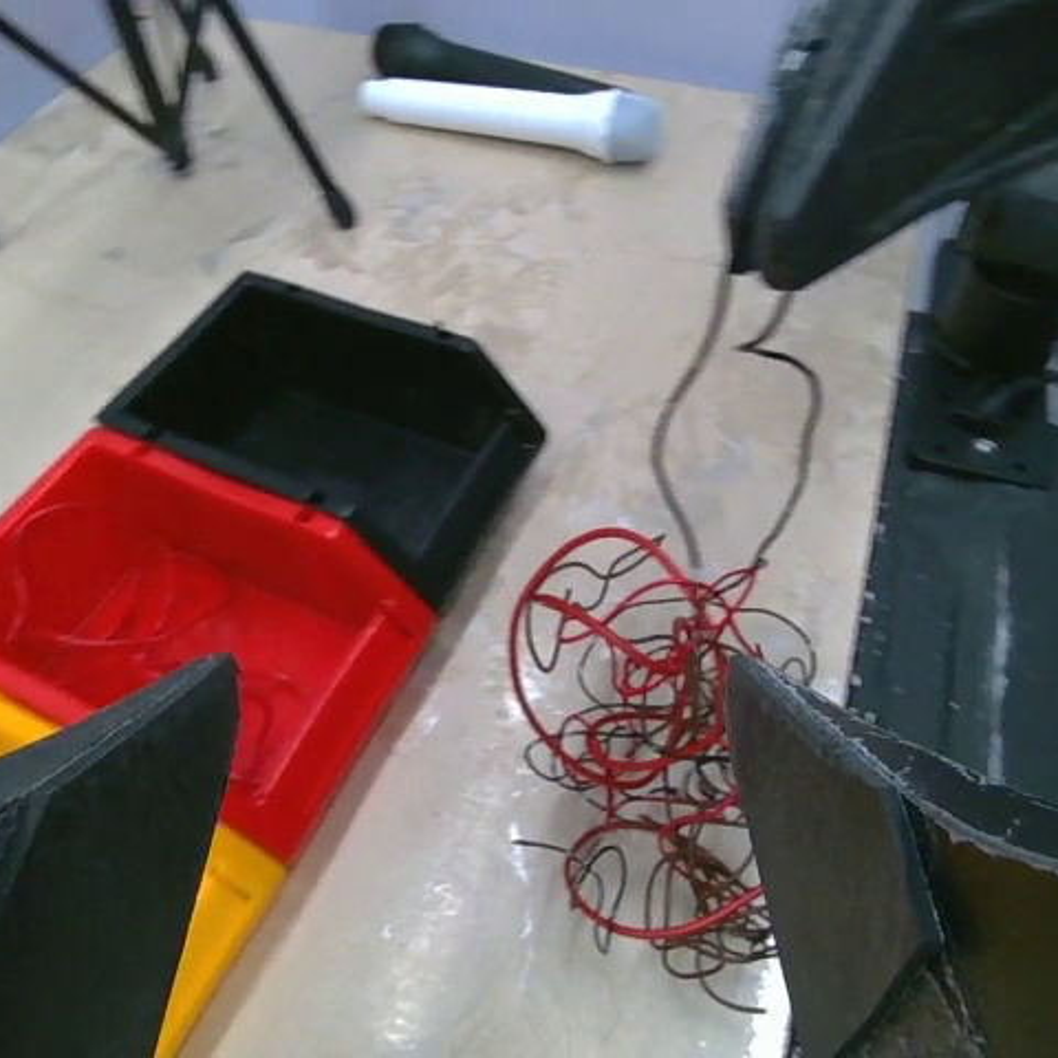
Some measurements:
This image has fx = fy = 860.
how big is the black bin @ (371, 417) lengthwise Roughly 7.1 in
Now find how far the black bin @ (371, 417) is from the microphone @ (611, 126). Roughly 11.4 in
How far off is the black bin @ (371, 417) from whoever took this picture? Roughly 19.5 in
